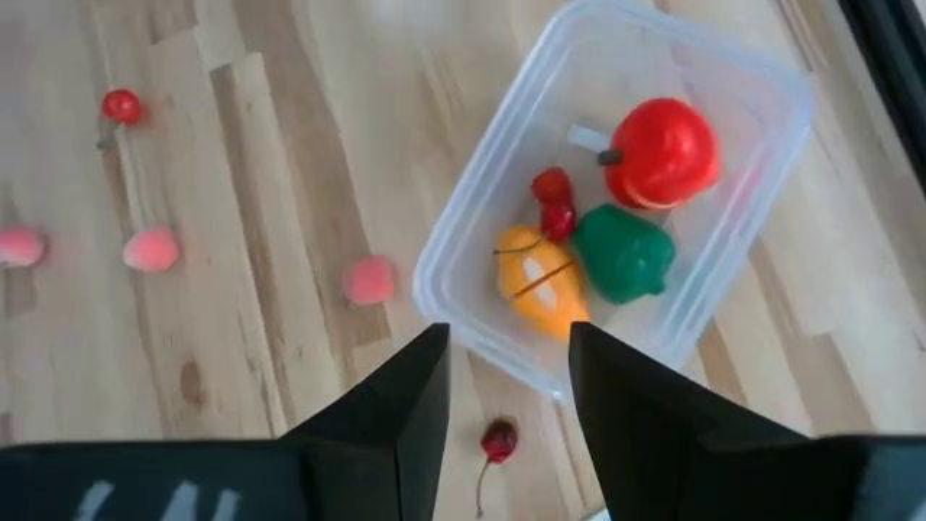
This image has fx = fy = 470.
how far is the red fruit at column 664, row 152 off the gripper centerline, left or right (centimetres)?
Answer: 8.5 centimetres to the right
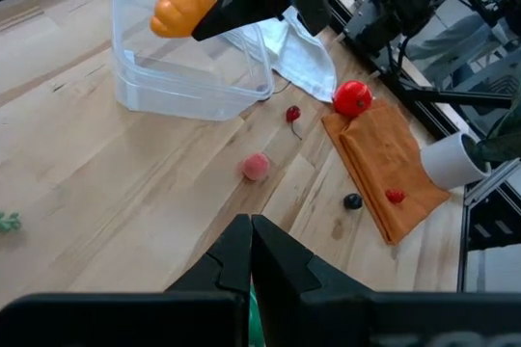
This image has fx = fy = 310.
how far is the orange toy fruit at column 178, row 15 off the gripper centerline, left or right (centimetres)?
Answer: 5.5 centimetres to the left
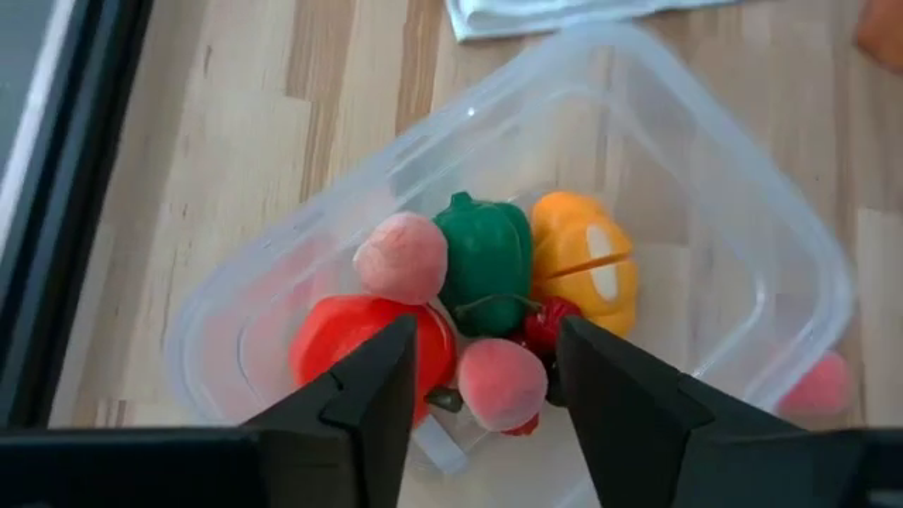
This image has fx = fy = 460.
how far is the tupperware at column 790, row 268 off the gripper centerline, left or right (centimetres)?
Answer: 15.4 centimetres to the right
